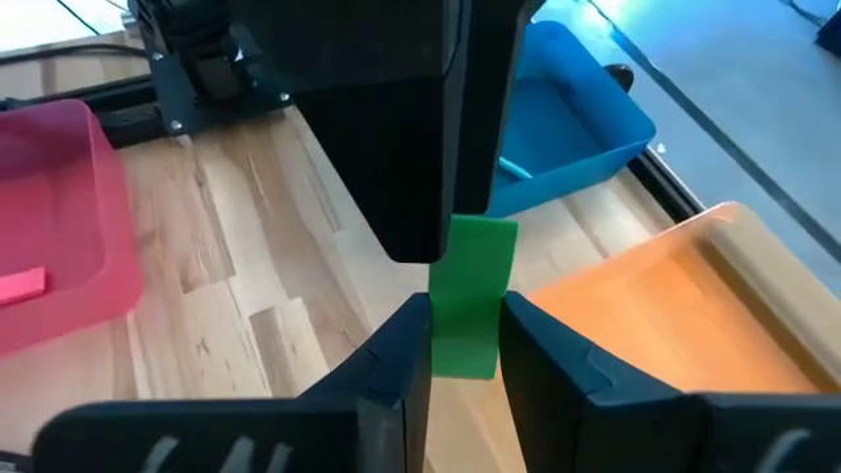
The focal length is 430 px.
gripper opening for the small green eraser (millimetres) ... 17
viewer distance to the dark teal-blue bin (millimetres) ... 483
